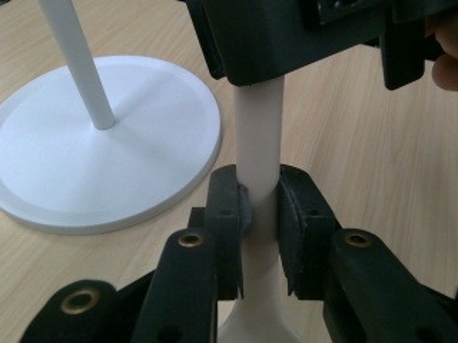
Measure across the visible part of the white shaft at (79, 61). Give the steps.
Physical size ≈ 1.7 cm
Opposite edges: (68, 66), (91, 57)
Size in pixels = √((91 − 68)² + (66 − 57)²) = 25 px
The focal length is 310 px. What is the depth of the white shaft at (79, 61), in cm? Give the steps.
Depth = focal length × physical size ÷ size in pixels = 310 × 1.7 ÷ 25 = 21.1 cm
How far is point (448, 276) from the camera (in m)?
0.216
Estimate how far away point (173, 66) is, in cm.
33.3
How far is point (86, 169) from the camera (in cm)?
25.0
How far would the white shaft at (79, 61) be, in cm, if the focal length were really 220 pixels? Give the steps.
Depth = focal length × physical size ÷ size in pixels = 220 × 1.7 ÷ 25 = 15.0 cm
